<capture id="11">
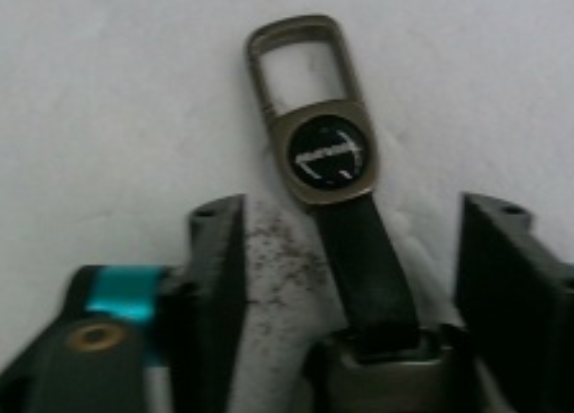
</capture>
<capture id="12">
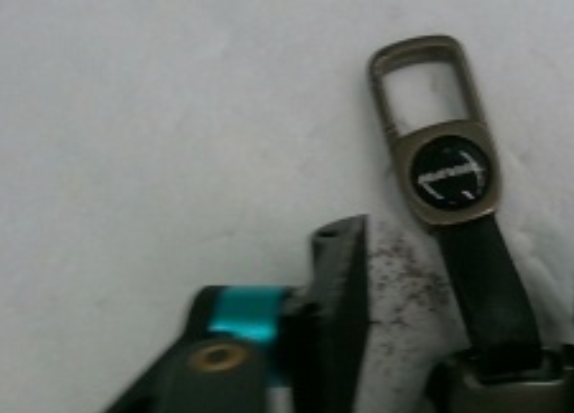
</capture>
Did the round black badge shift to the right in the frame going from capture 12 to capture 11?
no
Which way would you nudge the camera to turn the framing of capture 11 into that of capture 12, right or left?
left
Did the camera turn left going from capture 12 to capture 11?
no
